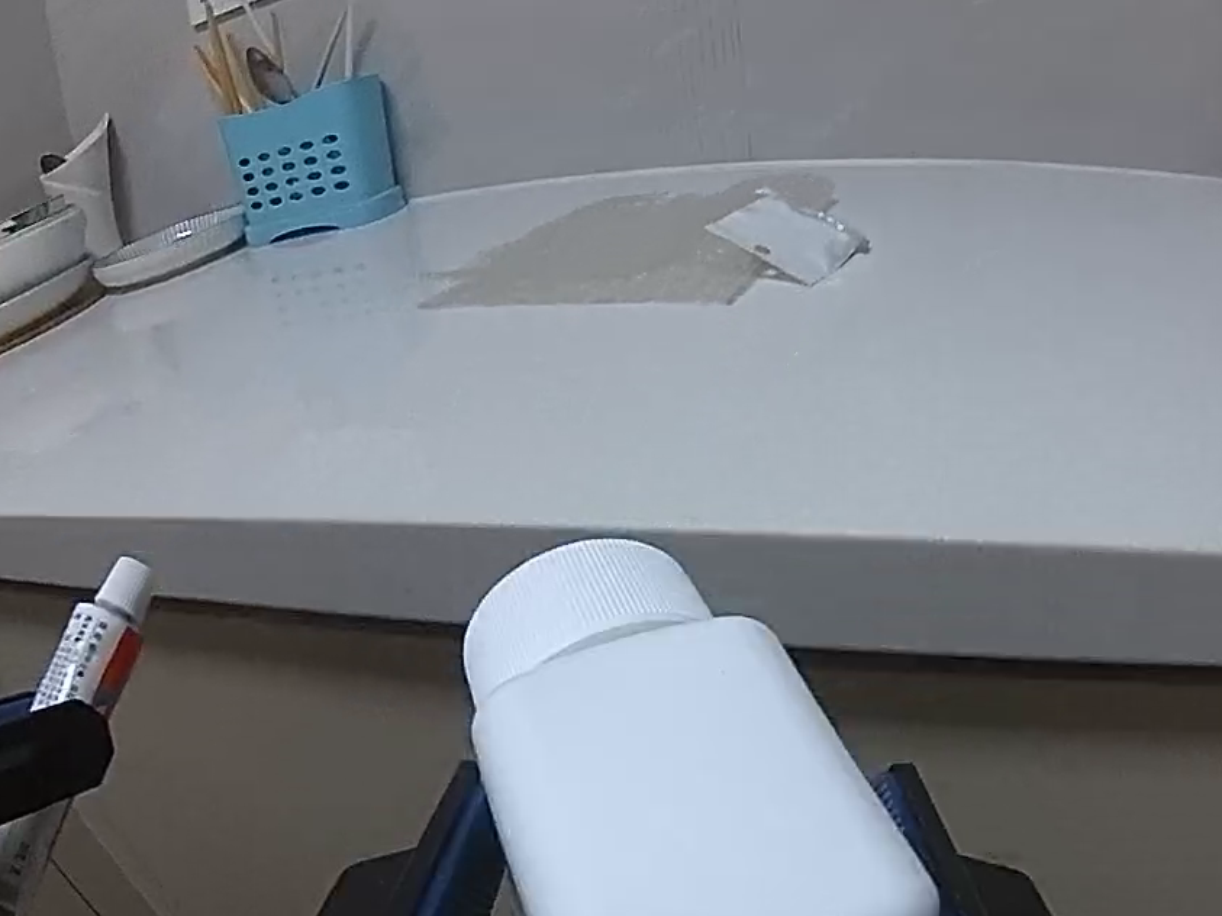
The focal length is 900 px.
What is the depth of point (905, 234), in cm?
46.5
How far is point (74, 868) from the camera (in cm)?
52.5
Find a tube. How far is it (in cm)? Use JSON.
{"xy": [96, 652], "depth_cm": 16.3}
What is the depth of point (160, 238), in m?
0.787
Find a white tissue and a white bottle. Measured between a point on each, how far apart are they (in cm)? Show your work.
White tissue: pixel (797, 241), depth ~ 41.8 cm
White bottle: pixel (725, 902), depth ~ 8.3 cm
Gap across the image ~ 19.9 cm
Depth gap = 41.8 - 8.3 = 33.5 cm
Distance = sqrt(gap across the image**2 + depth gap**2) = sqrt(19.9**2 + 33.5**2) = 39.0 cm
